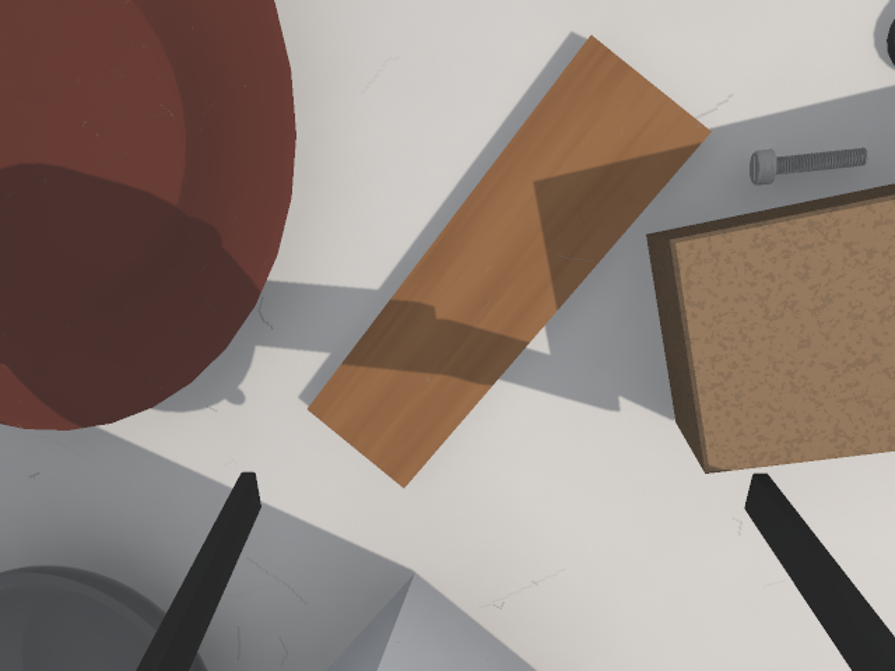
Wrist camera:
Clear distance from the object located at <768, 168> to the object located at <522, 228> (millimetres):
11 mm
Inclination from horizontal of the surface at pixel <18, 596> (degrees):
39 degrees
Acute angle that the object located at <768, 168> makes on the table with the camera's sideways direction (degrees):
6 degrees
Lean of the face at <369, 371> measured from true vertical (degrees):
90 degrees
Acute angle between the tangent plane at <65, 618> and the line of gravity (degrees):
90 degrees
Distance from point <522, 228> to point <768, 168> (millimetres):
55 mm
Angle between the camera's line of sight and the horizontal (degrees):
75 degrees
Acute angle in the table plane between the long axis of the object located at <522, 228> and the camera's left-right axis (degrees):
52 degrees
